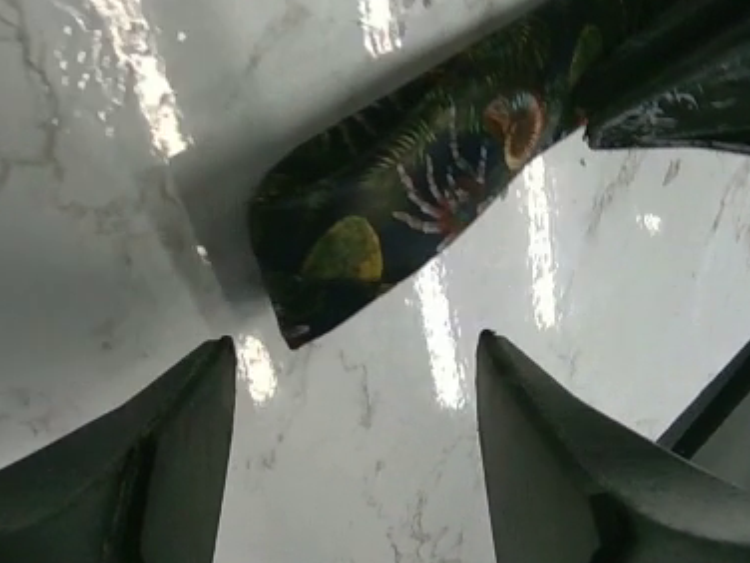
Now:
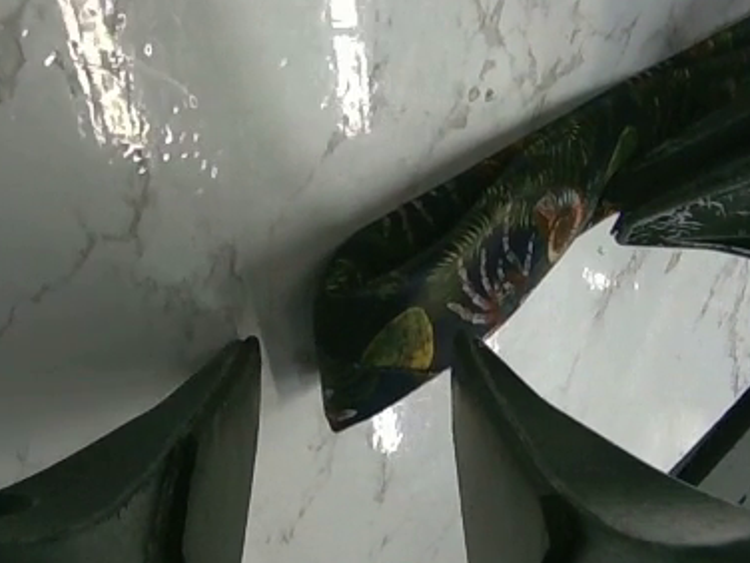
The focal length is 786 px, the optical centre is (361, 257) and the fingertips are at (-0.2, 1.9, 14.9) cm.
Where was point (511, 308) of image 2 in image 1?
[468, 217]
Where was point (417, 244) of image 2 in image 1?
[356, 154]
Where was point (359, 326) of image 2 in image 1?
[293, 237]
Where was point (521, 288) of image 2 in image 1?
[477, 195]
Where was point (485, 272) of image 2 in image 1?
[433, 180]
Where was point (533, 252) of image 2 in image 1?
[487, 158]
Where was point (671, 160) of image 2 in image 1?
[636, 56]
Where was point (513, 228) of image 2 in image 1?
[462, 134]
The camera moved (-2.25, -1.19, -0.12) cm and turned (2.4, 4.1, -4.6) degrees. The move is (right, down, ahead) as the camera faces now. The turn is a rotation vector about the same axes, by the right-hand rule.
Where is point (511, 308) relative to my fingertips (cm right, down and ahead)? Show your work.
Match in image 1: (468, 217)
Lens distortion: small
Without the rotation = (468, 217) rotated by (-2.4, -4.1, 4.6) degrees = (413, 256)
Shift in x = 413 - 511 = -98 px
Pixels from centre = 413 - 361 = 52 px
Depth = (focal length * move right - pixels from centre * move ahead) / shift = (786 * (-2.25) - 52 * (-0.12)) / (-98) = (-1768.5 - (-6.24)) / (-98) = -1762.26 / (-98) = 18.0 cm
Right of the camera = (x - centre x) * depth / focal length = (511 - 361) * 18.0 / 786 = 3.4 cm
Down from the camera = (y - centre y) * depth / focal length = (308 - 257) * 18.0 / 786 = 1.2 cm
From the fingertips = (right, down, depth) - fingertips = (3.4, 1.2, 18.0) - (-0.2, 1.9, 14.9) = (3.6, -0.7, 3.1) cm
Between the fingers? no
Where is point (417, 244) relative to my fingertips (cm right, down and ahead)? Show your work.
Match in image 1: (356, 154)
Lens distortion: small
Without the rotation = (356, 154) rotated by (-2.4, -4.1, 4.6) degrees = (307, 185)
Shift in x = 307 - 417 = -110 px
Pixels from centre = 307 - 361 = -54 px
Depth = (focal length * move right - pixels from centre * move ahead) / shift = (786 * (-2.25) - (-54) * (-0.12)) / (-110) = (-1768.5 - 6.48) / (-110) = -1774.98 / (-110) = 16.1 cm
Right of the camera = (x - centre x) * depth / focal length = (417 - 361) * 16.1 / 786 = 1.1 cm
Down from the camera = (y - centre y) * depth / focal length = (244 - 257) * 16.1 / 786 = -0.3 cm
From the fingertips = (right, down, depth) - fingertips = (1.1, -0.3, 16.1) - (-0.2, 1.9, 14.9) = (1.3, -2.2, 1.2) cm
Between the fingers? no
